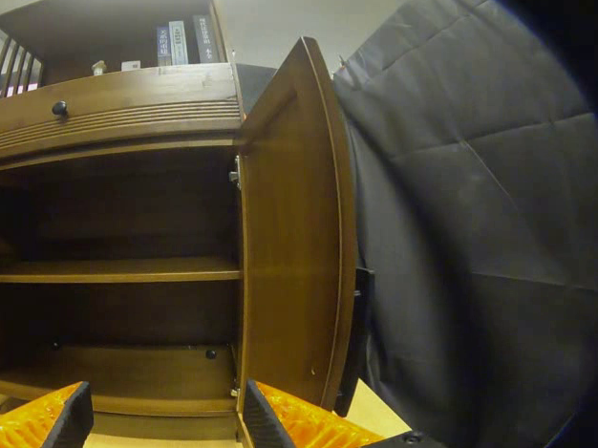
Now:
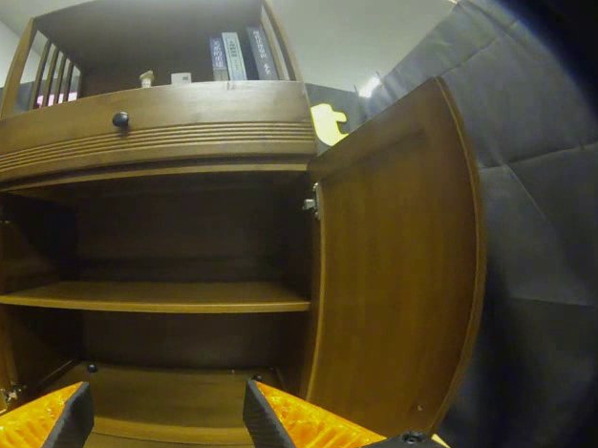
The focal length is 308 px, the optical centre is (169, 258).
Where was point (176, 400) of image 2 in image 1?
[131, 373]
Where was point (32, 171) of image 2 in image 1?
out of view
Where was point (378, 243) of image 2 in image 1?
[277, 207]
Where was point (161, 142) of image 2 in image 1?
[101, 125]
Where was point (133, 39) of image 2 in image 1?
[88, 31]
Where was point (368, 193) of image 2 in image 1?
[269, 161]
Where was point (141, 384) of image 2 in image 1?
[100, 359]
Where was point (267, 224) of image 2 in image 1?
[215, 202]
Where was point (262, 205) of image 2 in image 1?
[209, 185]
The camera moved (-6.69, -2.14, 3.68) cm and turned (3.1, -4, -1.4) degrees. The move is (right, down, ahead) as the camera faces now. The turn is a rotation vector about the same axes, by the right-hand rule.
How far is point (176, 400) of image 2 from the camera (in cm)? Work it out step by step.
Same point in image 1: (131, 373)
Lens distortion: too large to triangulate
Depth by eye ≈ 63.0 cm
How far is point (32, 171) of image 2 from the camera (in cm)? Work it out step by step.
Same point in image 1: out of view, so can't triangulate
Depth by eye ≈ 44.7 cm
